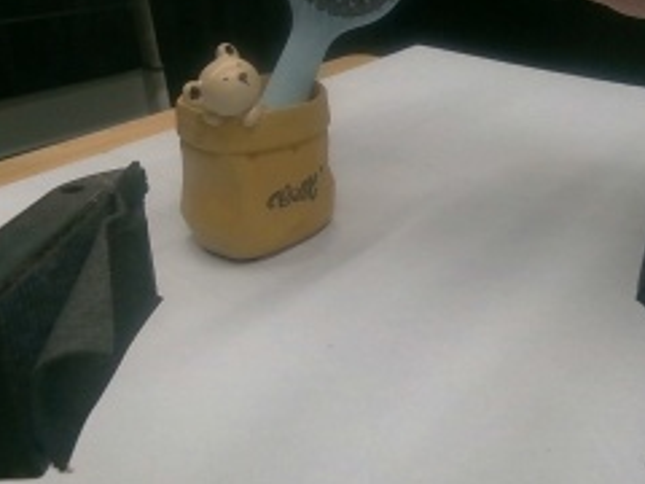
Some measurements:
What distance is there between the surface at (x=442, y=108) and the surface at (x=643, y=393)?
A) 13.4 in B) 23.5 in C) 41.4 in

A

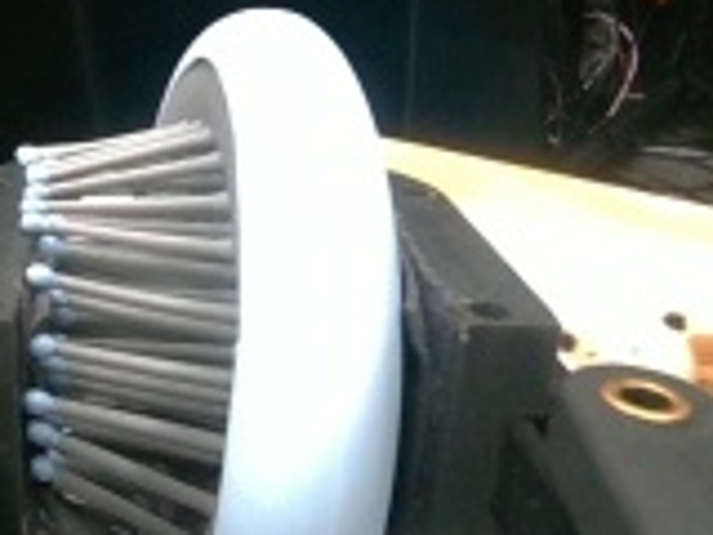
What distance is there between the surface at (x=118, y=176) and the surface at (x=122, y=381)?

1.0 in.

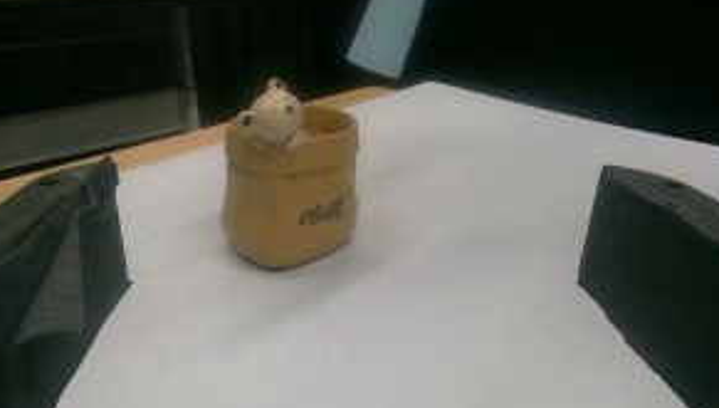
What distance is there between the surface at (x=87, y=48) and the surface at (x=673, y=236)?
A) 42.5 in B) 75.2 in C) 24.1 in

B

